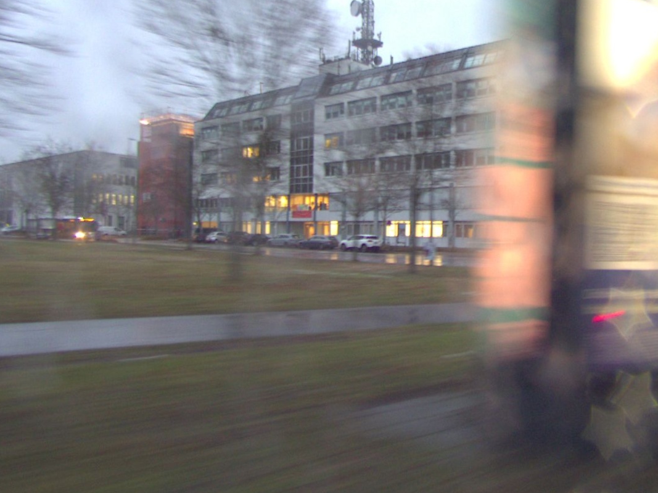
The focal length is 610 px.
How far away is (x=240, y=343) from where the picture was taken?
730cm

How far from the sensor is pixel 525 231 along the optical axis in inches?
161

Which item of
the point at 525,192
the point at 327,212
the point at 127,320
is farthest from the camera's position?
the point at 327,212

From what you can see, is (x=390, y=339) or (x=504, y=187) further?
(x=390, y=339)

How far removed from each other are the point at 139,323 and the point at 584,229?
6.42 meters

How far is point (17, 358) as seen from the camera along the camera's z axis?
6.33m

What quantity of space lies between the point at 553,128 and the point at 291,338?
4594 millimetres

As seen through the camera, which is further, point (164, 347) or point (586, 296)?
point (164, 347)

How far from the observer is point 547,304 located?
12.9 feet

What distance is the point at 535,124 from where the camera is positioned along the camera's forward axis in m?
4.01

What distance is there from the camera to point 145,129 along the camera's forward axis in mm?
16573

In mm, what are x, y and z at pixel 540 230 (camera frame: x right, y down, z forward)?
(1421, -101, 3997)

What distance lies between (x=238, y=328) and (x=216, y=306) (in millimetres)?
1969

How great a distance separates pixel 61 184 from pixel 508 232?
195 feet

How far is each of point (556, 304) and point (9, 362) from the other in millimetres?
5179

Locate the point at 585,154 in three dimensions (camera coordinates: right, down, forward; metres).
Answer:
(1.64, -0.56, 3.79)

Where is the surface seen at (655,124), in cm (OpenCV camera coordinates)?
(2748, -991, 4925)

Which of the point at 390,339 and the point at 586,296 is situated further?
the point at 390,339

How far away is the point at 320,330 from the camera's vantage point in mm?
8416

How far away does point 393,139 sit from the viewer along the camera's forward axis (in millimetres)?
23538

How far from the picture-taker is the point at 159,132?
1624cm

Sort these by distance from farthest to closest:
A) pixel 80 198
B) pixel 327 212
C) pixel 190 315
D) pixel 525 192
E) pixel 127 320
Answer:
pixel 327 212, pixel 80 198, pixel 190 315, pixel 127 320, pixel 525 192

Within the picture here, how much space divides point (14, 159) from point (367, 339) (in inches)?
2784
